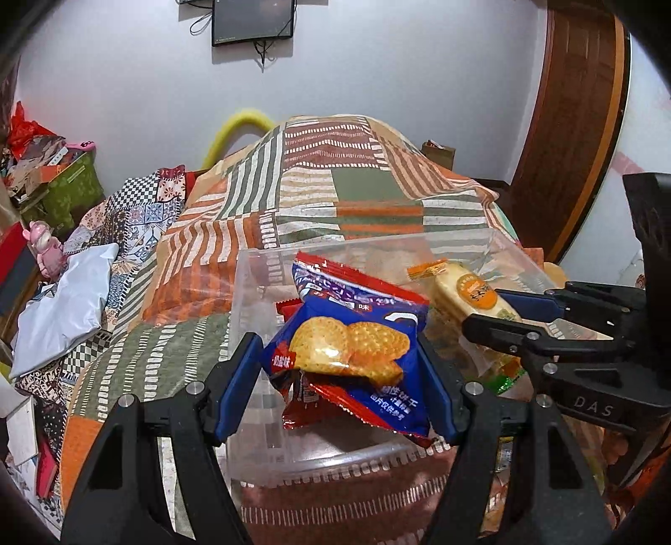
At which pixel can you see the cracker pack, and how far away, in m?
(466, 289), 0.153 m

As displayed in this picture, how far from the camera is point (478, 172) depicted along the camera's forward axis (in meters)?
1.796

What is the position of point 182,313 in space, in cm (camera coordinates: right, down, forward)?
(-15.9, 4.4, 23.0)

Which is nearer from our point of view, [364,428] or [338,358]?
[338,358]

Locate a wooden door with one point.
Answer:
[575,126]

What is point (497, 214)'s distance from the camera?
430mm

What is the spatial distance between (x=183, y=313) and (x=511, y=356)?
11.45 inches

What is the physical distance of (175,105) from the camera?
3.100 ft

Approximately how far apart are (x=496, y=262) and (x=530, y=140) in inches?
82.45

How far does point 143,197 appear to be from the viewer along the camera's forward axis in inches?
25.34

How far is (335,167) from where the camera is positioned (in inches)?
16.61

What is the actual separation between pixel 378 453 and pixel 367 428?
0.020 metres

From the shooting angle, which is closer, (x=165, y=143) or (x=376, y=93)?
(x=165, y=143)

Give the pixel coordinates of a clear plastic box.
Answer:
(252, 285)

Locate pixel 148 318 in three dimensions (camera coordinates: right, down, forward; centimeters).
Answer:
(-21.0, 5.3, 22.9)

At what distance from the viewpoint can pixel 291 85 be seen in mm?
1080

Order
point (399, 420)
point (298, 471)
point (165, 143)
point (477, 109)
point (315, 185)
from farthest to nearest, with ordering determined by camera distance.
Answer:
1. point (477, 109)
2. point (165, 143)
3. point (315, 185)
4. point (298, 471)
5. point (399, 420)

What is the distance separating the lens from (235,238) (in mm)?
300

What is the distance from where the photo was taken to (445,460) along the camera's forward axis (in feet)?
0.425

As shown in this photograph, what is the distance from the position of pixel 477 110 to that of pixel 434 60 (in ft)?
1.723

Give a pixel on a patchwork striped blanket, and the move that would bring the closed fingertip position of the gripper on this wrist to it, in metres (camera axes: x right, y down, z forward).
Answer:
(336, 185), offset (0.000, -0.169, 0.258)
